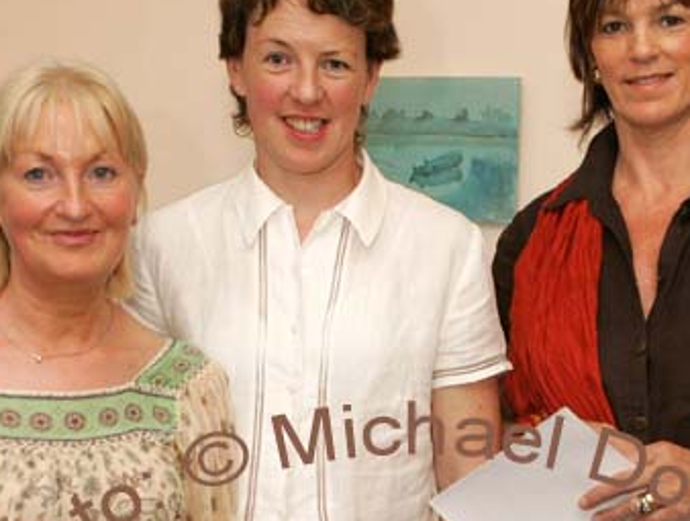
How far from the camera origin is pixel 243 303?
5.42ft

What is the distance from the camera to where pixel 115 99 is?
1.52 m

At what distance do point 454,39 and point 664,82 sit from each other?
1270mm

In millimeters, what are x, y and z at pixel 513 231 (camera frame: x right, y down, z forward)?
(264, -45, 1873)

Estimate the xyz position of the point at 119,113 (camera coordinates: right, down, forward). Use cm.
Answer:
(-28, -18, 151)

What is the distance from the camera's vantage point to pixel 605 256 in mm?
1707

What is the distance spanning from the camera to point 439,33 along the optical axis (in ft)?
9.56

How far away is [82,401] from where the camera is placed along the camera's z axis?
1.47 meters

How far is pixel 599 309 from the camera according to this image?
5.49 feet

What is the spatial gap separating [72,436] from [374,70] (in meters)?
0.68

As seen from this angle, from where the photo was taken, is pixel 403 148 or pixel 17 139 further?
pixel 403 148

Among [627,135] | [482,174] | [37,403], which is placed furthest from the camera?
[482,174]

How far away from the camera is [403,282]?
1.66m

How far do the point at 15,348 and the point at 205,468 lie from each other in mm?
283

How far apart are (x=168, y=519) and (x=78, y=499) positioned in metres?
0.12

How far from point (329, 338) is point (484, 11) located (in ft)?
4.86

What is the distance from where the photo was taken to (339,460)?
1.59m

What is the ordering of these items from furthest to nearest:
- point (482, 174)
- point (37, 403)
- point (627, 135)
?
point (482, 174) > point (627, 135) > point (37, 403)

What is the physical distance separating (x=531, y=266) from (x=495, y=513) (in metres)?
0.38

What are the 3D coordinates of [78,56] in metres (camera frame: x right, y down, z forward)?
(-0.71, -0.55, 3.22)

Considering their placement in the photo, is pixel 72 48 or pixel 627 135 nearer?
pixel 627 135

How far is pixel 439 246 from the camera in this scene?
1.68 m

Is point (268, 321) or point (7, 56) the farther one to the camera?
point (7, 56)
